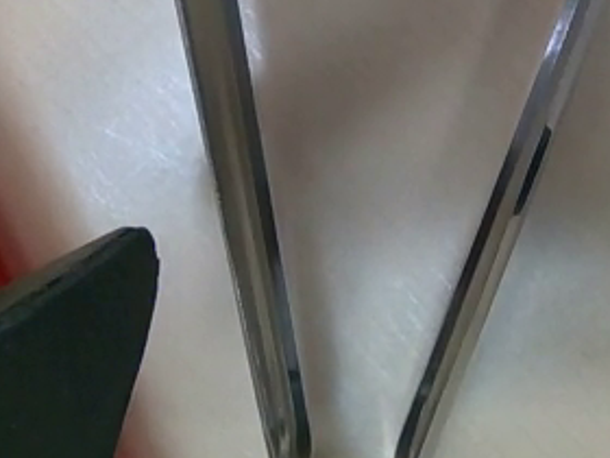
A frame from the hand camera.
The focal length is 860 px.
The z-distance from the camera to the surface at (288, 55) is 15.1 cm.
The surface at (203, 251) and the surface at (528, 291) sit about 6.3 cm from each other.
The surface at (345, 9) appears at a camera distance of 14.5 cm.
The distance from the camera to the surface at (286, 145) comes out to 15.8 cm.
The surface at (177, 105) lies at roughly 16.0 cm from the camera.
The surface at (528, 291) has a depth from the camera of 16.0 cm.
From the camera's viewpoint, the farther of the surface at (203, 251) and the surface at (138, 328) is the surface at (203, 251).
